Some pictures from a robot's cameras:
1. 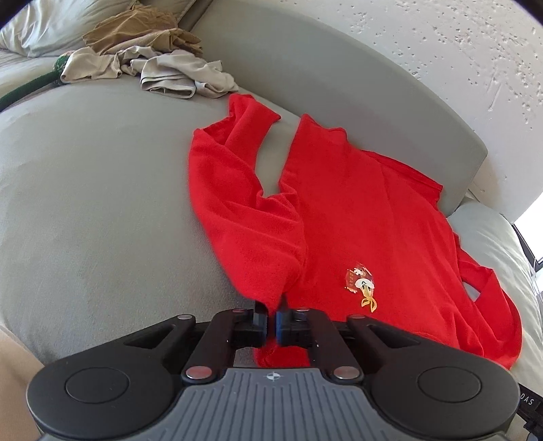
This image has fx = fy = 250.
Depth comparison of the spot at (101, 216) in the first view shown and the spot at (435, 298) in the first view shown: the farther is the spot at (435, 298) in the first view shown.
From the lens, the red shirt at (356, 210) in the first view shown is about 0.337 m away.
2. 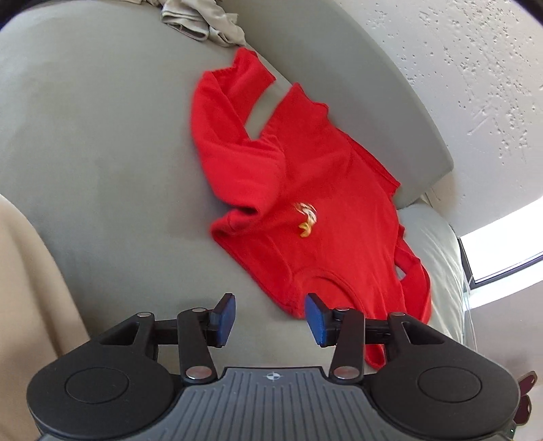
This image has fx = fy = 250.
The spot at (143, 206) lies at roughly 0.153 m from the camera.
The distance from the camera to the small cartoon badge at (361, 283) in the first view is 0.235 m.
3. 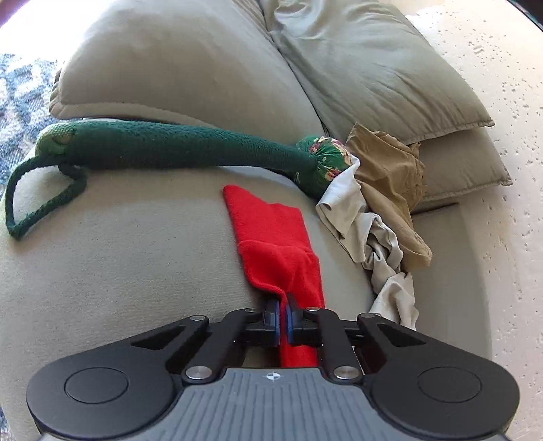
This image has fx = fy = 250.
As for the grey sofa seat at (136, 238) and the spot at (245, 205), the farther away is the spot at (245, 205).
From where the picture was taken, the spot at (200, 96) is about 0.199 m away.
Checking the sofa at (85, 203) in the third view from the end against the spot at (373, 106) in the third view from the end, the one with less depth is the sofa at (85, 203) in the third view from the end.
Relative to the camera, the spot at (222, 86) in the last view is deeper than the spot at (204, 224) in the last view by 0.075 m.
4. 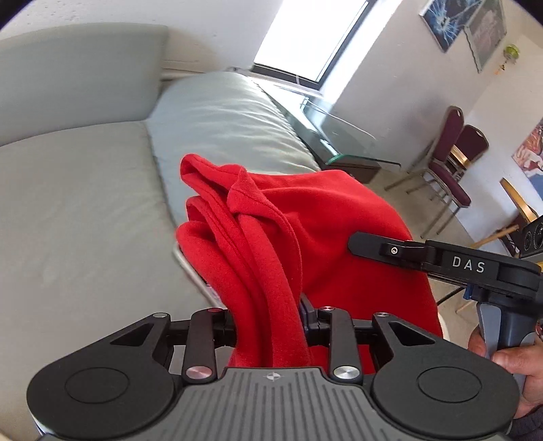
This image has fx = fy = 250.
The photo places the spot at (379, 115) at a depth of 1.346 m.
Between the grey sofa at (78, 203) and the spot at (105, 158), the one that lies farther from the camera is the spot at (105, 158).
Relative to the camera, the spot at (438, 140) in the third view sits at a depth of 0.457 m.
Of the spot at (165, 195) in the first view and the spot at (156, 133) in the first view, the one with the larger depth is the spot at (156, 133) in the first view.
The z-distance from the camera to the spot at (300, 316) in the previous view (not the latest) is 0.111 m.
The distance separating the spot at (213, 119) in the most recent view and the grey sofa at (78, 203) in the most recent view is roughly 0.317 m.
